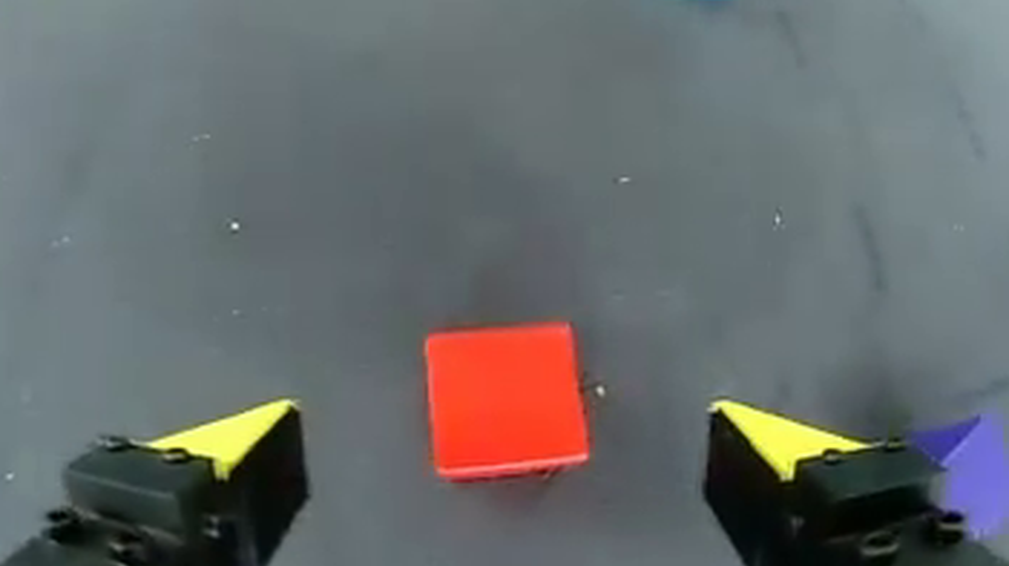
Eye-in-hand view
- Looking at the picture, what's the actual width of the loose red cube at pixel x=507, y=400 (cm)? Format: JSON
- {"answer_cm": 3.1}
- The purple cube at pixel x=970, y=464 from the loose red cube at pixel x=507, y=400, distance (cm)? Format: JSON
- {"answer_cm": 11.9}
